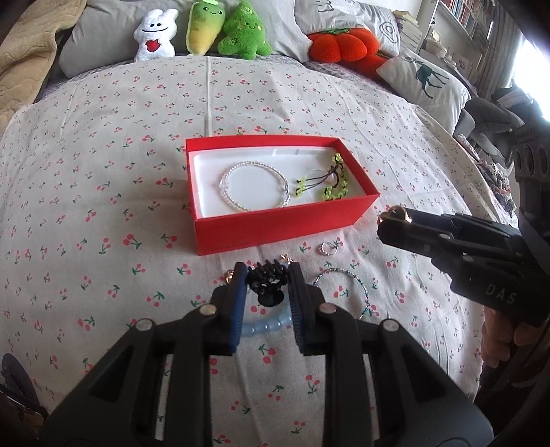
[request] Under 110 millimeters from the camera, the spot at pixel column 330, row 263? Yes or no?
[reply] no
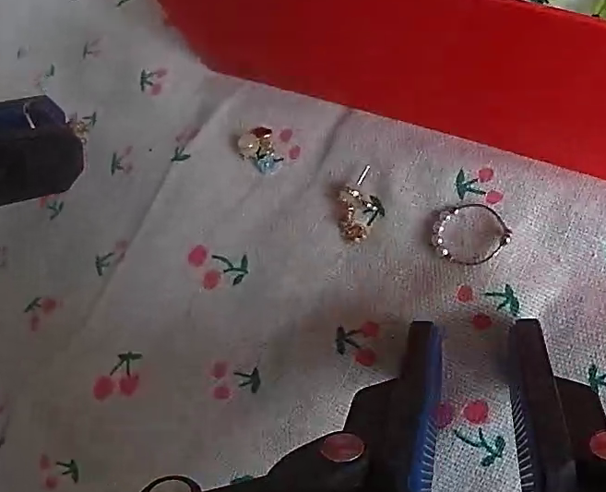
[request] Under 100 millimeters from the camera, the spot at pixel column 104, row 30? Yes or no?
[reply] no
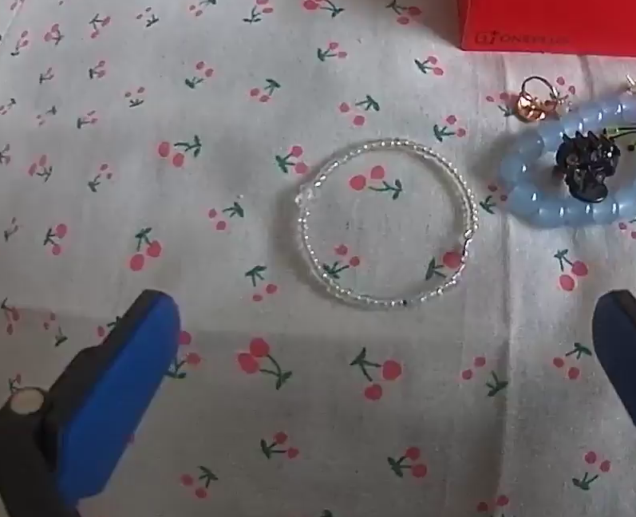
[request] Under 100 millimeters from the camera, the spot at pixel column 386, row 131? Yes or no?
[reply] no
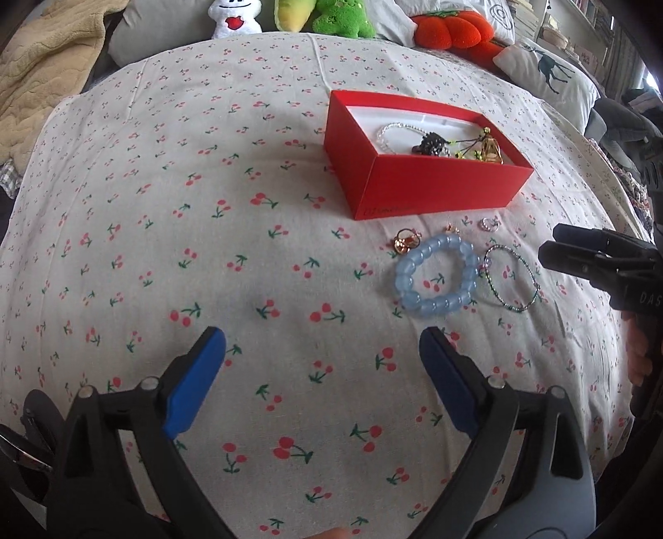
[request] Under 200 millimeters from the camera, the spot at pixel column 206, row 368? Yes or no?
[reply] yes
